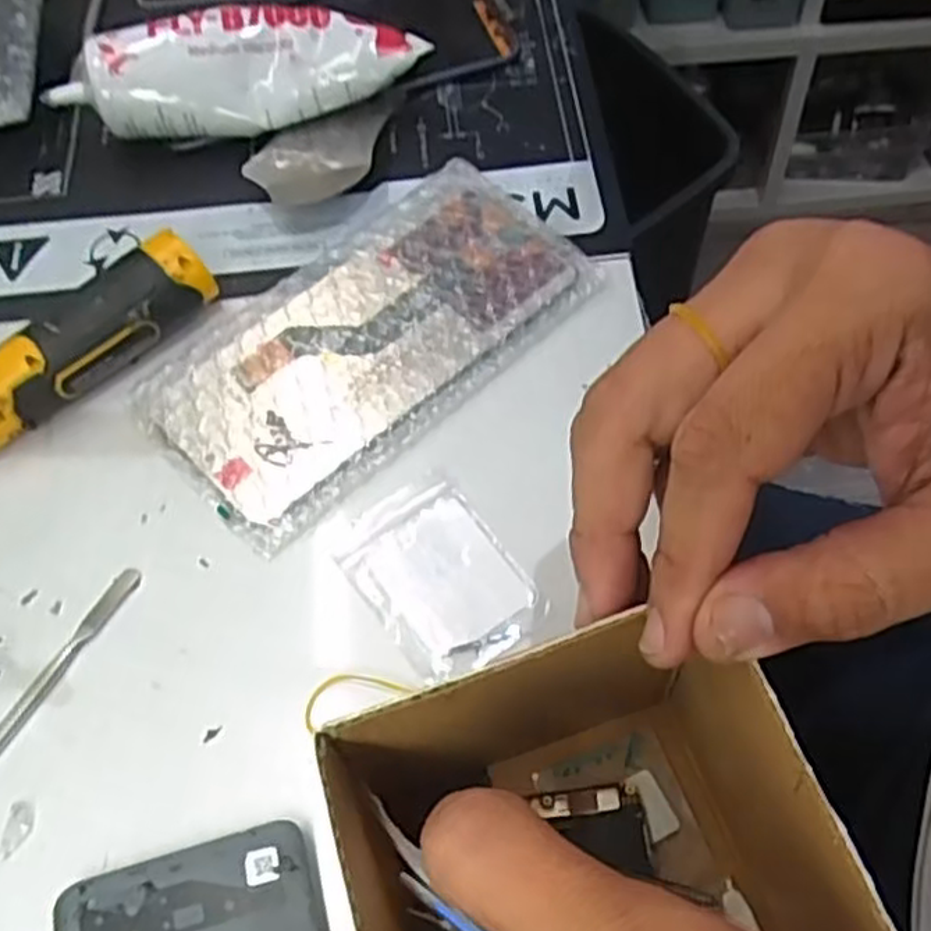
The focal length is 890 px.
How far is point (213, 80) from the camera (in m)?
0.371
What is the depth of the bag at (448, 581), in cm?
30.7
